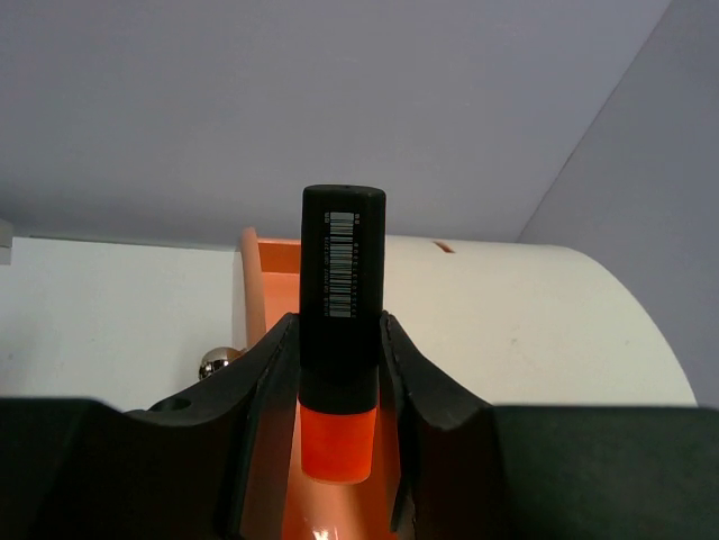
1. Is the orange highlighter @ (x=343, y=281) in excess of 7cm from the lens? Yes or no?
yes
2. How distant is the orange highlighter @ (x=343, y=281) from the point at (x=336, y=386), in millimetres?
34mm
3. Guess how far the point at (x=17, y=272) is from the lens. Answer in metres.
0.460m
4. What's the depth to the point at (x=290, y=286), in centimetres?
28.4cm
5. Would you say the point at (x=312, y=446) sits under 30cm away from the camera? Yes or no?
yes
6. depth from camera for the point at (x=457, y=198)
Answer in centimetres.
60.6cm
